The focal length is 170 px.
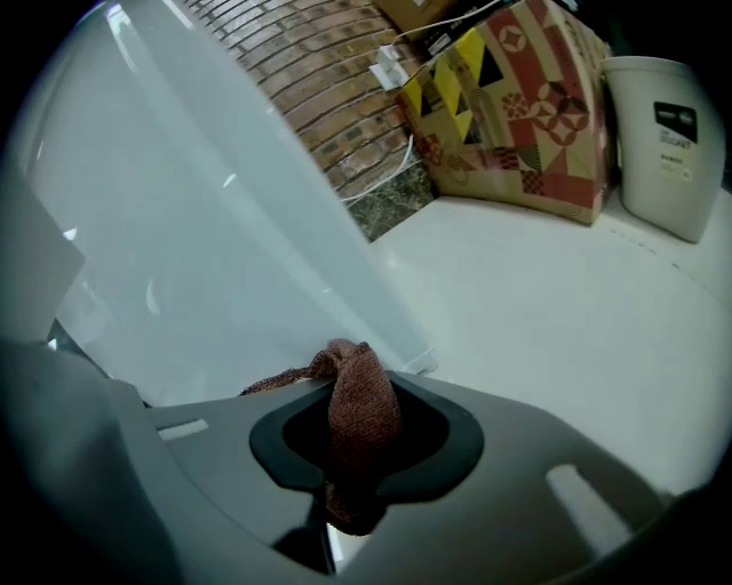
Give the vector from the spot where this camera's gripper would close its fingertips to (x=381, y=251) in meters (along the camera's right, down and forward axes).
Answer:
(0.039, -0.141, 0.322)

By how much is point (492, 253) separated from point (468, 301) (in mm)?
95

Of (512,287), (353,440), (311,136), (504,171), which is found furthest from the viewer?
(311,136)

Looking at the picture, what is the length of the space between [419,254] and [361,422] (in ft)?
1.034

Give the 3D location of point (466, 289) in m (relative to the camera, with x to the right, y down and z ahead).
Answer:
(0.133, 0.004, 0.218)

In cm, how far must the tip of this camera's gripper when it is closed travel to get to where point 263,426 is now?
7.0

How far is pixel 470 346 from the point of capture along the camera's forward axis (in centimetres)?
16.6

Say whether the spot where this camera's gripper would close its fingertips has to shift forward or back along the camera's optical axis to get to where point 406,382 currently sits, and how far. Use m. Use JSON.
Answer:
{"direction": "back", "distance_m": 0.029}

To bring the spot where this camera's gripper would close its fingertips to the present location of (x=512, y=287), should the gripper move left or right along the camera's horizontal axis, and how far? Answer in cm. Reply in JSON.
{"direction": "right", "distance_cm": 18.4}

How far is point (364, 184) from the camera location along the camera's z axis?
42.5 cm

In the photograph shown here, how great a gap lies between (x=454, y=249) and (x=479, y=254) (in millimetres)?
49

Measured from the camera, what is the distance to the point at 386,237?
469 mm

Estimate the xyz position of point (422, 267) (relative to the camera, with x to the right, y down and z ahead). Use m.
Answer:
(0.096, -0.034, 0.300)

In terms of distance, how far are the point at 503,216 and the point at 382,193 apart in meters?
0.298

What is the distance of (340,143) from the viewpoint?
358 millimetres

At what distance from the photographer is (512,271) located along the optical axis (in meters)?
0.189

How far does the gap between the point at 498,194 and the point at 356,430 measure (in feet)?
1.388

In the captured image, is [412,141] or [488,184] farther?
[412,141]

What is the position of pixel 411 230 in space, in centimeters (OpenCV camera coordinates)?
(10.7, -14.3, 41.8)

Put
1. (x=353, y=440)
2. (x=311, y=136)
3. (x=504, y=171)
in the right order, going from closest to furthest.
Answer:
(x=353, y=440) → (x=504, y=171) → (x=311, y=136)

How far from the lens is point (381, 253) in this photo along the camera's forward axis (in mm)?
423

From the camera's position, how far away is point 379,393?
6.8 cm

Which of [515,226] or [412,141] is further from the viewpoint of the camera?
[412,141]

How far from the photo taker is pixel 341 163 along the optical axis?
38.6cm

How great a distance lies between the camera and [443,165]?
0.356m

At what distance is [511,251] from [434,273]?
0.408ft

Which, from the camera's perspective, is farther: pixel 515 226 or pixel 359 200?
pixel 359 200
